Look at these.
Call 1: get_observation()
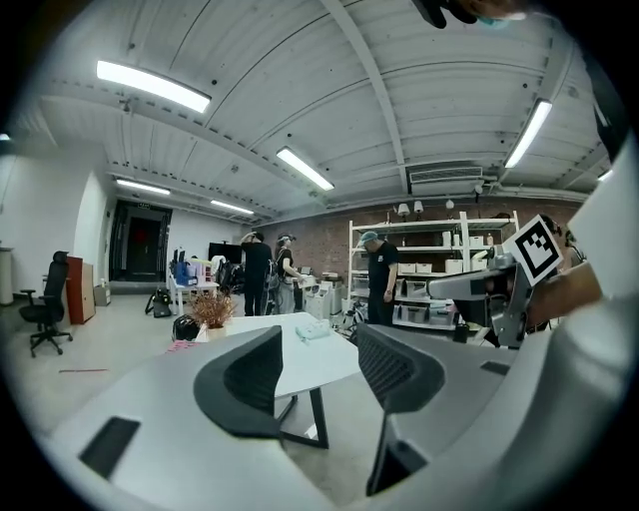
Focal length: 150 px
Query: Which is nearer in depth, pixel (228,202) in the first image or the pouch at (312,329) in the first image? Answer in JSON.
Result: {"result": "pouch at (312,329) in the first image"}
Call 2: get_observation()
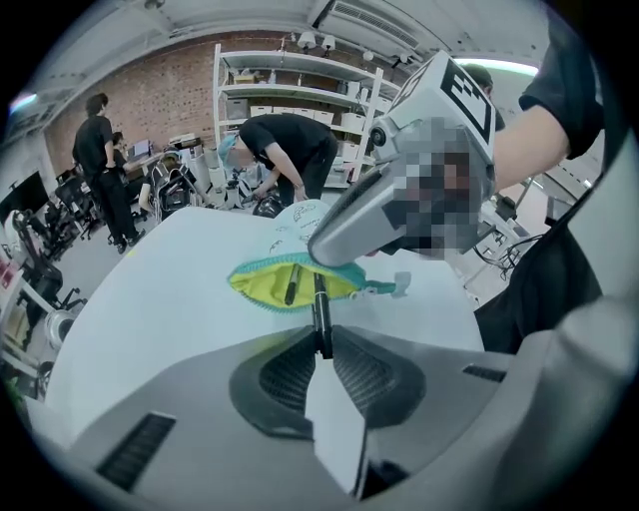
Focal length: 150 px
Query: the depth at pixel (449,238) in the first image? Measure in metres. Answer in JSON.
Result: {"result_m": 1.97}
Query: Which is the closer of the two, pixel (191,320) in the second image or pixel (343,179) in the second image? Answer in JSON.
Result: {"result": "pixel (191,320) in the second image"}
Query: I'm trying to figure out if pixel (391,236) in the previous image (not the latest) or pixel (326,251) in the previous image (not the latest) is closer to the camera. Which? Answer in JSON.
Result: {"result": "pixel (391,236) in the previous image (not the latest)"}
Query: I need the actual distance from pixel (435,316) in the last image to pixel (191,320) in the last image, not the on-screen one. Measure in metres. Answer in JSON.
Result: {"result_m": 0.34}
